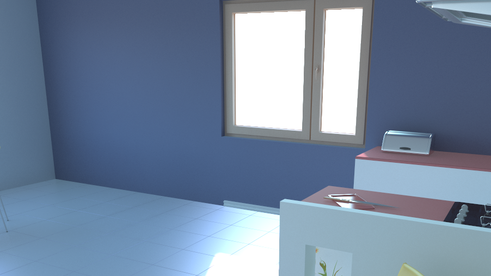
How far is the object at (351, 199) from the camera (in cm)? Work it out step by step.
Opposite edges: (324, 197), (374, 207)
Actual span ≈ 24.3 cm
Span in pixels = sqrt((374 - 324)^2 + (207 - 197)^2) = 51 px
Focal length ≈ 480 px
Depth = focal length * actual span / span in pixels = 480 * 24.3 / 51 = 228.7 cm
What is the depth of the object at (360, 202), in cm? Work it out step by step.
Opposite edges: (327, 195), (395, 207)
Actual span ≈ 32.7 cm
Span in pixels = sqrt((395 - 327)^2 + (207 - 195)^2) = 69 px
Depth = focal length * actual span / span in pixels = 480 * 32.7 / 69 = 227.5 cm
